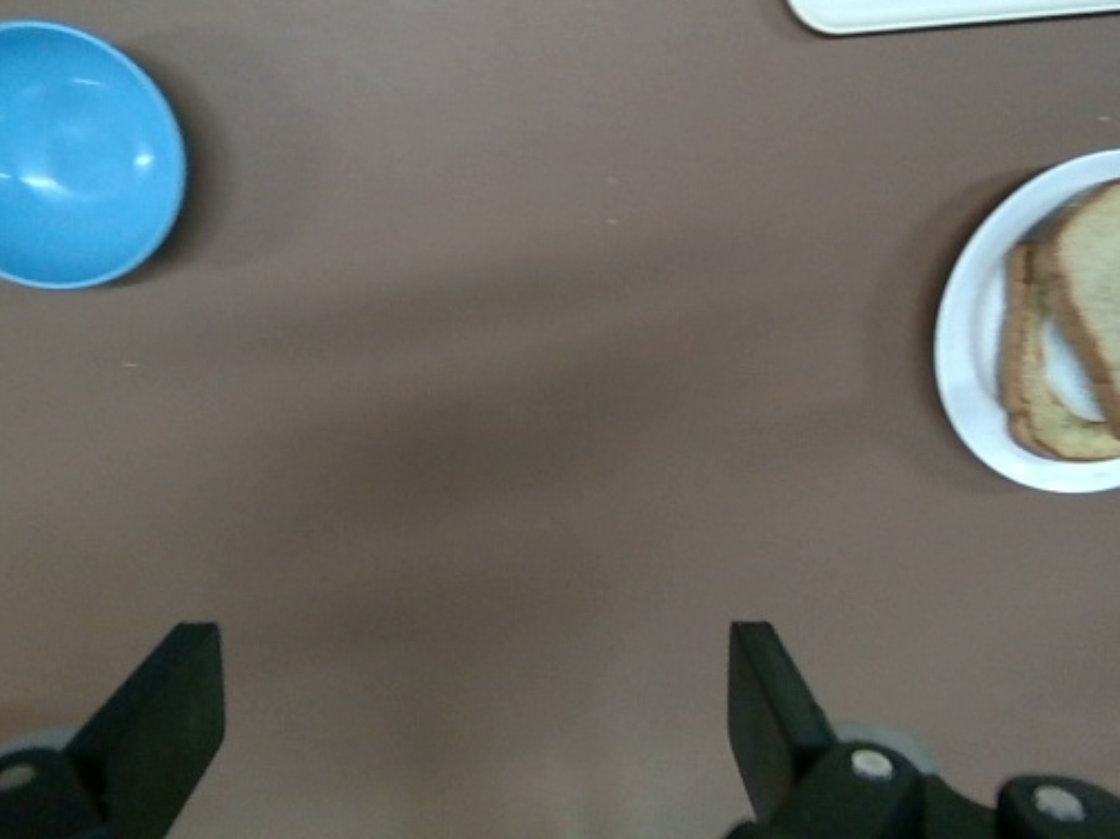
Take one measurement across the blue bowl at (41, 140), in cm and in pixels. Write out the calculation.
Real span ≈ 13.7 cm
Edges: (43, 23), (43, 287)
Span in pixels = 287 - 23 = 264 px
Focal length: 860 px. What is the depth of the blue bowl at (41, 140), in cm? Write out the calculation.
Depth = focal length · real span / span in pixels = 860 · 13.7 / 264 = 44.6 cm
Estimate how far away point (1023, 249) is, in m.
0.523
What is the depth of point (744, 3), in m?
0.500
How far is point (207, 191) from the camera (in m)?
0.495
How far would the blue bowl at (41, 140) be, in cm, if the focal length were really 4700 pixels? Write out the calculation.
Depth = focal length · real span / span in pixels = 4700 · 13.7 / 264 = 243.9 cm
